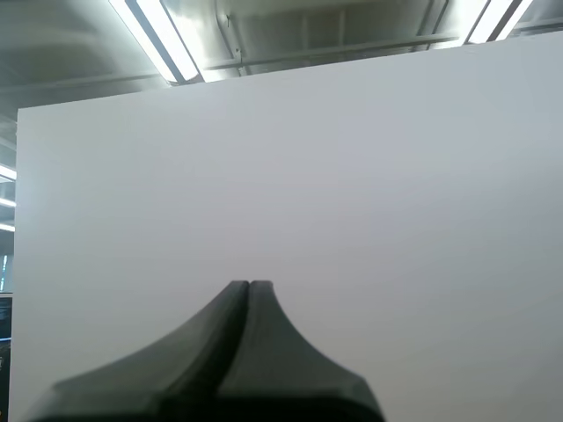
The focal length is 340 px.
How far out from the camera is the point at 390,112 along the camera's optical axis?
1.753 feet

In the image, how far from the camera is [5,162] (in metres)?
3.363

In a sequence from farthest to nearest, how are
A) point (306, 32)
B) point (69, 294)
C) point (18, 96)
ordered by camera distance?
point (18, 96) > point (306, 32) > point (69, 294)

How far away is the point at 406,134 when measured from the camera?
1.724ft

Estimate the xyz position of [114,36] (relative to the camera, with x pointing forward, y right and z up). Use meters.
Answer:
(2.202, -1.126, 1.131)

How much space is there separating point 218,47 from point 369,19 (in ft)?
3.287

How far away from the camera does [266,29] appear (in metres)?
2.178

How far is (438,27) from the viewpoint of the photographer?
2200 millimetres

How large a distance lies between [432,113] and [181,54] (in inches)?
75.56

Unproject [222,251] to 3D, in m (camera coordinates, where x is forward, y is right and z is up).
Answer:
(0.531, -0.102, -0.065)

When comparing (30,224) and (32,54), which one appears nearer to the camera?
(30,224)

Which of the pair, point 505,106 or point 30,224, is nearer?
point 505,106

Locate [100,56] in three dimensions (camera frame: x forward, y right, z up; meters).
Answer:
(2.359, -1.304, 1.071)

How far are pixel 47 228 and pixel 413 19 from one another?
7.648ft

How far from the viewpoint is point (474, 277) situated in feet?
1.573

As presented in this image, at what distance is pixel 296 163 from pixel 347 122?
10.4 cm

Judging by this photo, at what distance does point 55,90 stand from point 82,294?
9.156 ft

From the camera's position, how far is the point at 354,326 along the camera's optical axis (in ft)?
1.604

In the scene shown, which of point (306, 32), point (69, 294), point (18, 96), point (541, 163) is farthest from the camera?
point (18, 96)

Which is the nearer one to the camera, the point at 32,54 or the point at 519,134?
the point at 519,134

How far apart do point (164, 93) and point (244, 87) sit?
14.2cm

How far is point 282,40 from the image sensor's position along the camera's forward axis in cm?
226.0

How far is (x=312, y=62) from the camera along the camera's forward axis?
246.5 centimetres
